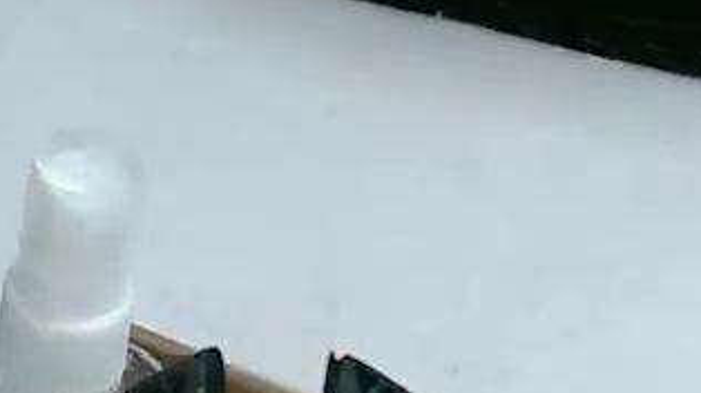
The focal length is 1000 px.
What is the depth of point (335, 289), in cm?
42.9
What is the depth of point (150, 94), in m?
0.537
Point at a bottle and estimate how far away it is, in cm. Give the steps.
Pixel: (65, 353)
Opposite edges: (0, 305), (130, 324)
Apparent size = √((130 - 0)² + (324 - 305)²) = 131 px
True size ≈ 2.4 cm
Depth = focal length × true size / apparent size = 1000 × 2.4 / 131 = 18.3 cm
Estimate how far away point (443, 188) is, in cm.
47.7
